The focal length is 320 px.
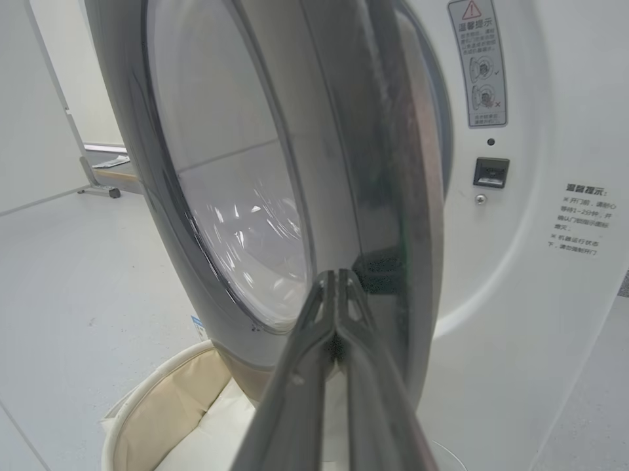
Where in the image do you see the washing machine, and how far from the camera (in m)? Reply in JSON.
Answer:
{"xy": [548, 131], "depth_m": 0.185}

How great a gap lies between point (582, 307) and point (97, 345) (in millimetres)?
1003

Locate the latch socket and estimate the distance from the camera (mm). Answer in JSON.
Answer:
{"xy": [490, 172], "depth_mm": 227}

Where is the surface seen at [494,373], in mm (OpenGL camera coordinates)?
(165, -128, -284)

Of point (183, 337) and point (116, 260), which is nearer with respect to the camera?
point (183, 337)

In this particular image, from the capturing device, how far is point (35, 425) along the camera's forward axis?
2.130ft

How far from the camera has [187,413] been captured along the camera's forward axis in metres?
0.495

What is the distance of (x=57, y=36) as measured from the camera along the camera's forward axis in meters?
1.760

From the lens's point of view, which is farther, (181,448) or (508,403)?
(181,448)

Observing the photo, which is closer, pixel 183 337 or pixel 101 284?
pixel 183 337

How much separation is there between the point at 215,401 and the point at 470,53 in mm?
577

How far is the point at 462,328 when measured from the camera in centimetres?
28.2

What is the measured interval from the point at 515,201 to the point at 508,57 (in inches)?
3.76

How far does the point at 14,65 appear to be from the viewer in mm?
1549

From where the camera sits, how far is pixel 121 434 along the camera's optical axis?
1.286 ft

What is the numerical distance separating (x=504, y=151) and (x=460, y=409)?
0.896 ft

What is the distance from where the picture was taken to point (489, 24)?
18.9 cm

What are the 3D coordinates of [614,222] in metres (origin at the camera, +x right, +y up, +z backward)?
(0.184, 0.008, -0.181)

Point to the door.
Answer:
(371, 163)

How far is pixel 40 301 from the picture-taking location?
1044 millimetres
